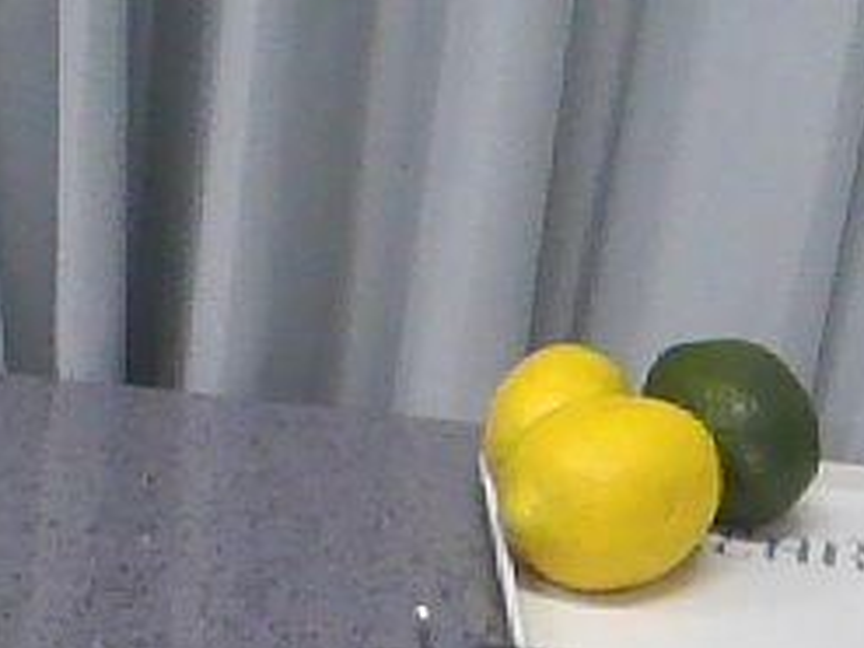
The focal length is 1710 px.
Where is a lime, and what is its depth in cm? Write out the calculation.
Location: (739, 390)
Edges: (696, 341), (793, 507)
Span in pixels = sqrt((793 - 696)**2 + (507 - 341)**2) = 192 px
Actual span ~ 7.2 cm
Distance = focal length * actual span / span in pixels = 1710 * 7.2 / 192 = 64.1 cm
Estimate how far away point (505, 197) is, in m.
0.723
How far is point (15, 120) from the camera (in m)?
0.729
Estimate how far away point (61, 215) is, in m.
0.726
